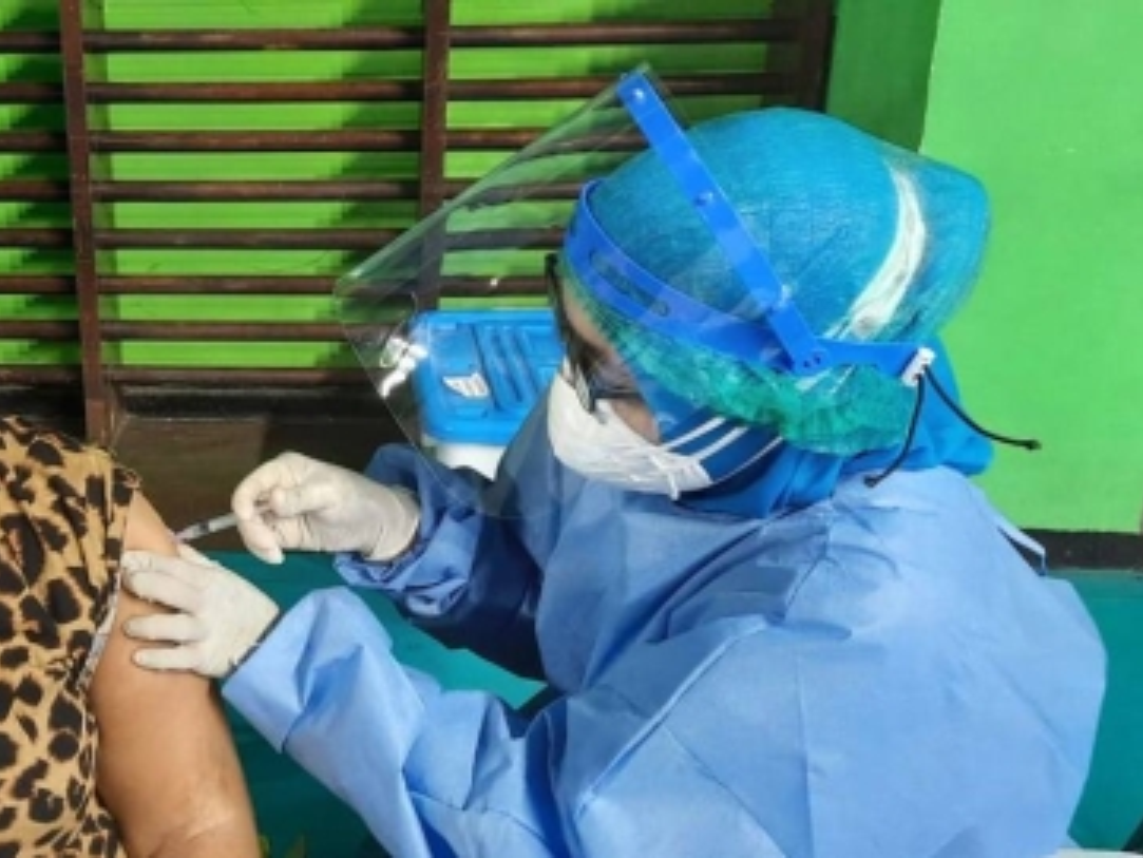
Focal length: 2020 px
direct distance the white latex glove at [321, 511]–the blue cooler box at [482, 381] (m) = 0.23
